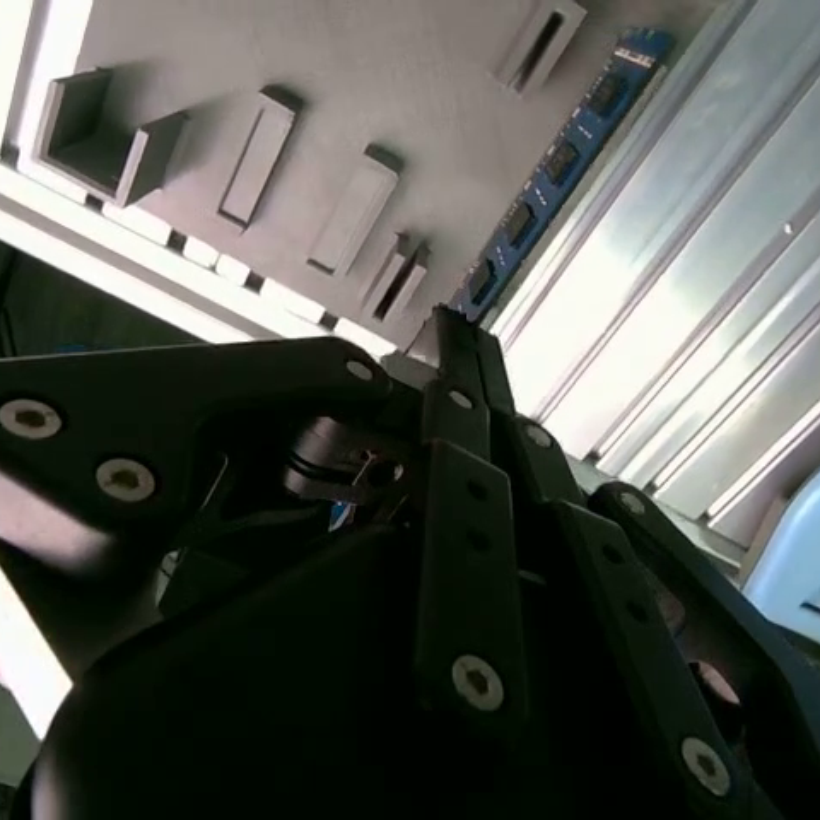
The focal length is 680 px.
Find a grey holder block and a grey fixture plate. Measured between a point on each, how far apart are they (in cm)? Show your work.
Grey holder block: pixel (374, 178), depth ≈ 28.0 cm
Grey fixture plate: pixel (390, 76), depth ≈ 26.9 cm
Difference across the image ≈ 3.8 cm
Depth difference = 28.0 − 26.9 = 1.1 cm
Total distance = √(difference across the image² + depth difference²) = √(3.8² + 1.1²) = 4.0 cm
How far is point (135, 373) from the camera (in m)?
0.09
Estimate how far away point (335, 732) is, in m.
0.06
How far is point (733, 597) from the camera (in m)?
0.11
